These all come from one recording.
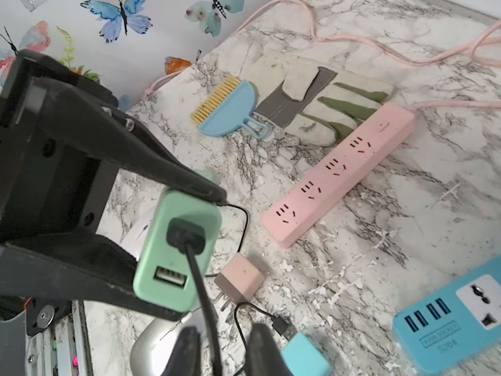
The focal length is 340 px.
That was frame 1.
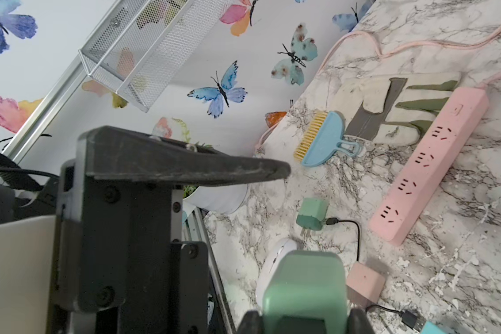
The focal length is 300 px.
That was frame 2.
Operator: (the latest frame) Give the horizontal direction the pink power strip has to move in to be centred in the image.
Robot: left
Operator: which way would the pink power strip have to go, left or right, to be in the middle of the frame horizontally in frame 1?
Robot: left
